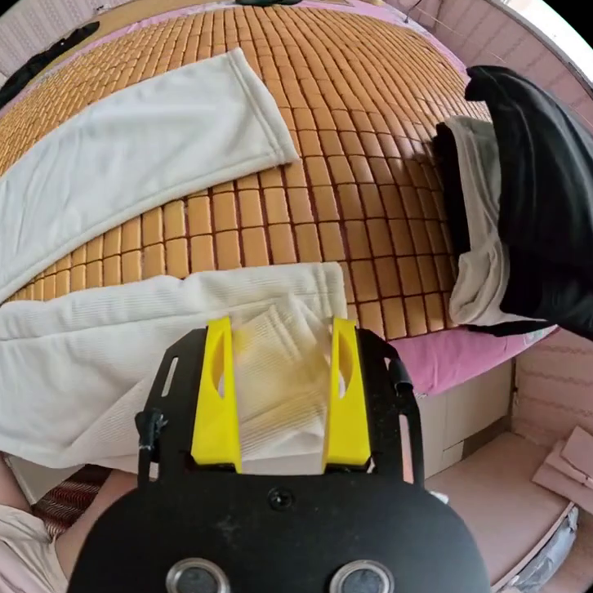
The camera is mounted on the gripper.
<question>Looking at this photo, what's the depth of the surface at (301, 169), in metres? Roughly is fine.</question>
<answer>0.22 metres</answer>
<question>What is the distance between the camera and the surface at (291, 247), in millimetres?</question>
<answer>206 millimetres</answer>
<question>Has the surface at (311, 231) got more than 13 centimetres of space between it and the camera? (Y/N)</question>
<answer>Y</answer>
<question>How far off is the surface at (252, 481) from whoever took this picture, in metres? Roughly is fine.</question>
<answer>0.04 metres</answer>
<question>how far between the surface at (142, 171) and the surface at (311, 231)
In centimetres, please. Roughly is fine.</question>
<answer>19 centimetres</answer>
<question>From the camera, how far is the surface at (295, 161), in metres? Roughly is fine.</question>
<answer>0.22 metres</answer>
